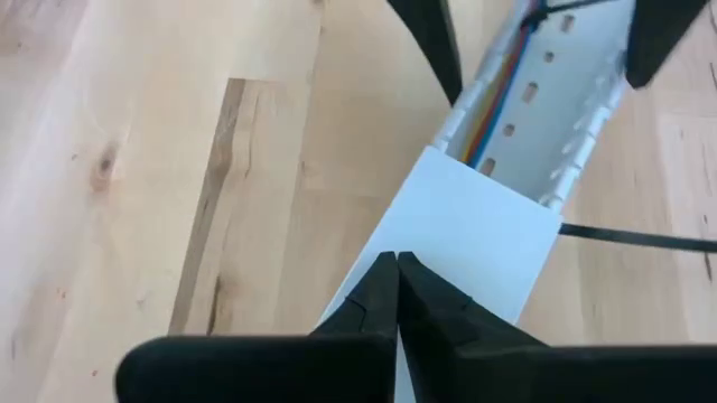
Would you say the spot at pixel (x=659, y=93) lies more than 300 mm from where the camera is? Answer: No.
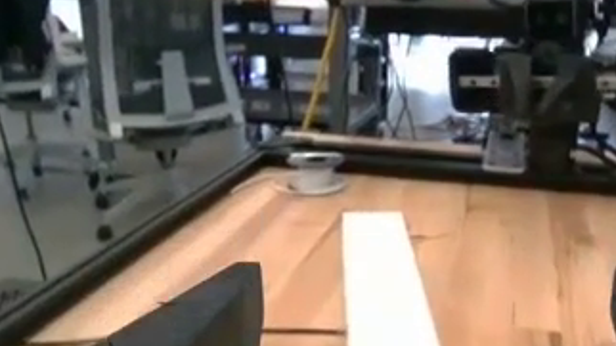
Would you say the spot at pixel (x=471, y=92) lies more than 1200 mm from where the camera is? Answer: No.
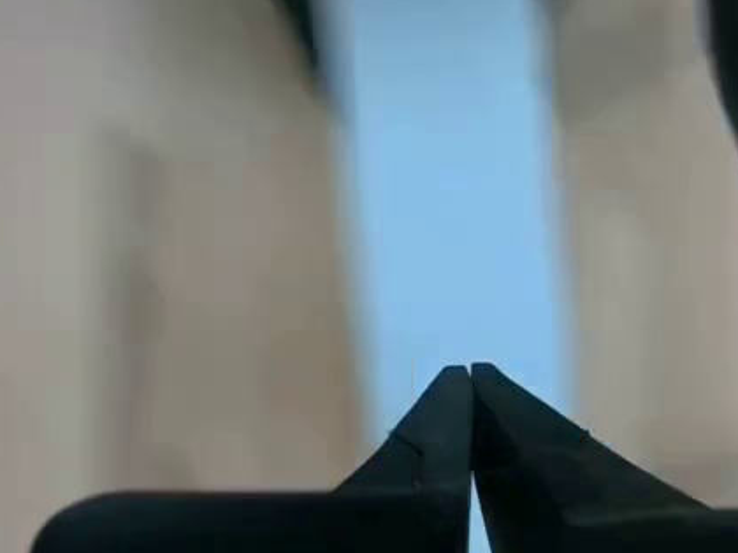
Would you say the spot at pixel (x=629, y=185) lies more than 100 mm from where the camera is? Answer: Yes.
